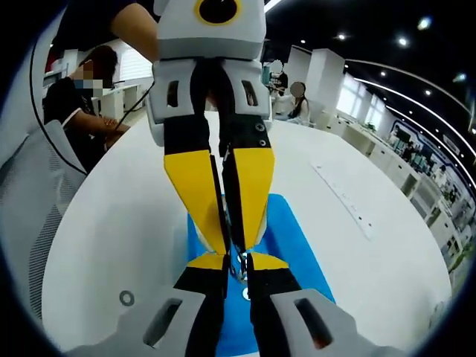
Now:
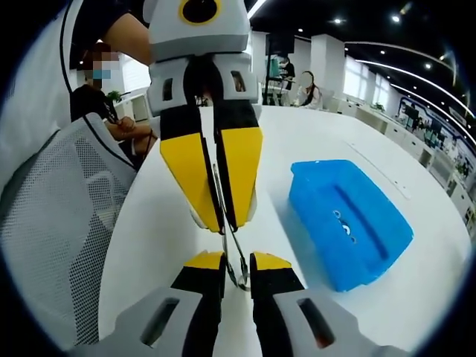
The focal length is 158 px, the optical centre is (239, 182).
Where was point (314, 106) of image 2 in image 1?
[302, 120]
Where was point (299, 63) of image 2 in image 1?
[293, 74]
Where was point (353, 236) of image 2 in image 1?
hidden
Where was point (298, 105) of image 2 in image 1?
[285, 115]
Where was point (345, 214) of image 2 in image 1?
hidden
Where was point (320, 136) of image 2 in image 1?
[280, 155]
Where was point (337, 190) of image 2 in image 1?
hidden
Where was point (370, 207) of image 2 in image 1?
[292, 259]
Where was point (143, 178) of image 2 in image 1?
[87, 185]
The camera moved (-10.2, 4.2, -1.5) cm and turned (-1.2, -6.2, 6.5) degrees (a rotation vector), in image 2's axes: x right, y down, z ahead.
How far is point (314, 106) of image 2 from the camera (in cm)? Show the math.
Match in image 1: (302, 120)
Lens distortion: too large to triangulate
Depth by eye: about 187.2 cm
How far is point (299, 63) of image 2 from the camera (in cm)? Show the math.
Match in image 1: (293, 74)
Lens distortion: too large to triangulate
Depth by eye: about 332.3 cm
